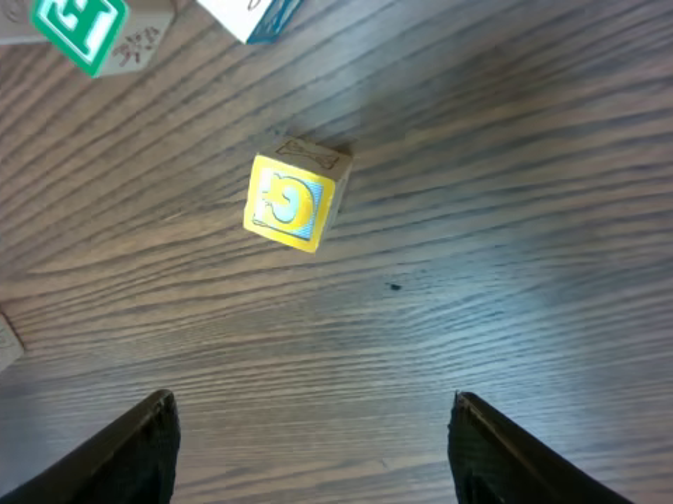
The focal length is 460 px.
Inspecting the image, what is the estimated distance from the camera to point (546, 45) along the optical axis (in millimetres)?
147

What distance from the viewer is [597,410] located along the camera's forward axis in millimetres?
205

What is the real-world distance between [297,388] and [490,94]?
0.551ft

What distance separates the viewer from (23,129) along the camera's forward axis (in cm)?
20.4

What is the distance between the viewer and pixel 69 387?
28.8cm

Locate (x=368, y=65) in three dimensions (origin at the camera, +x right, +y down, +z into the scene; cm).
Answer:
(1.1, -6.6, 16.0)

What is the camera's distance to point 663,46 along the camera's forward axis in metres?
0.14

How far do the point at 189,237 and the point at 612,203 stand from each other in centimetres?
17.3

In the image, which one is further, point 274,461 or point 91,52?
point 274,461

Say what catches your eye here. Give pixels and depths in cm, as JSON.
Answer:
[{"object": "yellow block", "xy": [292, 203], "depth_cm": 15.7}, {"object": "green-letter block", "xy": [84, 28], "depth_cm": 14.5}]

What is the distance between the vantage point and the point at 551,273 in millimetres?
181

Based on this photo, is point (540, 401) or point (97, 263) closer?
point (540, 401)

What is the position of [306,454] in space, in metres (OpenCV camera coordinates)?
(-0.018, 0.118, 0.264)

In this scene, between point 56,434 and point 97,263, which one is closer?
point 97,263

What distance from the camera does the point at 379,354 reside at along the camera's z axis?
218 millimetres

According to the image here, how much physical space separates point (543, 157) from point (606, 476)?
16.1 cm

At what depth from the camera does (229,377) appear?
24.9 cm

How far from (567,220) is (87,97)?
0.20 meters
